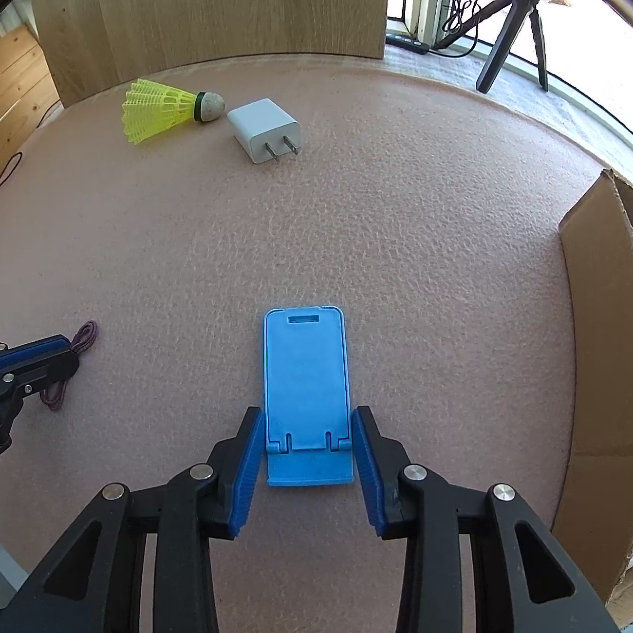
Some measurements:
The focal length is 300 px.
[request] I'd like to know the width of the blue folding phone stand. (Unit: centimeters) Spell it out.
[reply] four centimetres
[request] Roughly how long would you say the blue folding phone stand is in centimeters? Spell it out.
[reply] eight centimetres
[request] If you measured from the camera, would the blue folding phone stand or the yellow shuttlecock be closer?
[reply] the blue folding phone stand
[request] At what distance from the camera does the white plug adapter appear in centimeters? Spell it out.
[reply] fifteen centimetres
